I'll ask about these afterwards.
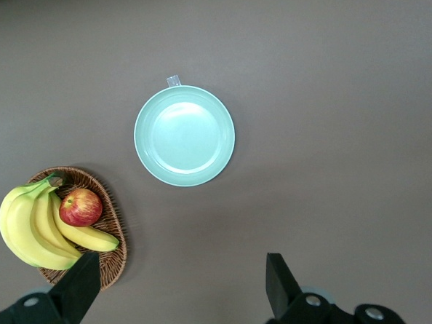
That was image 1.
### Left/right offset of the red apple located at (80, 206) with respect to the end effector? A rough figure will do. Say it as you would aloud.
left by twenty-two centimetres

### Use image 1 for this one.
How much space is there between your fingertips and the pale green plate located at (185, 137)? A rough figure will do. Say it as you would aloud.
forty-two centimetres

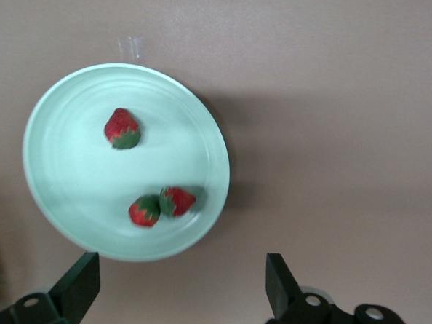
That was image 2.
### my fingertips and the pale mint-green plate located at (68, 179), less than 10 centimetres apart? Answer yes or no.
no

